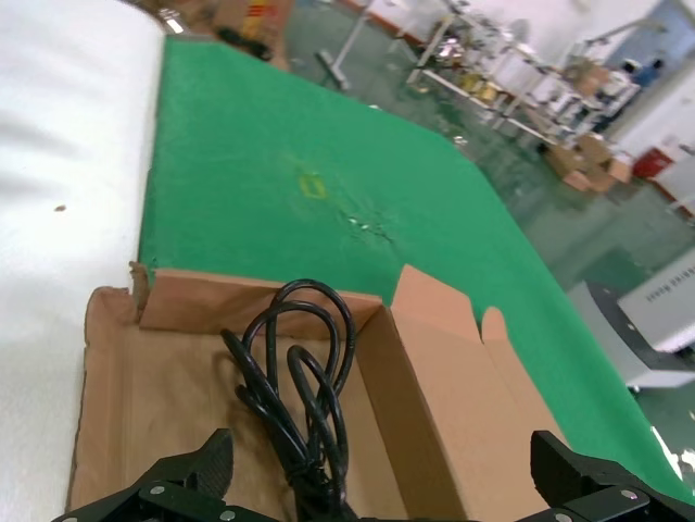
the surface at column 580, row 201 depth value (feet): 13.7
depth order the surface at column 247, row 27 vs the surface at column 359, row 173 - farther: surface at column 247, row 27
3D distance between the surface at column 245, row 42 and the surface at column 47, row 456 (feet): 5.9
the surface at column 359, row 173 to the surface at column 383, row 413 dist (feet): 1.2
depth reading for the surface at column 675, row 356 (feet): 6.7
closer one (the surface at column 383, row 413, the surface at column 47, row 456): surface at column 47, row 456
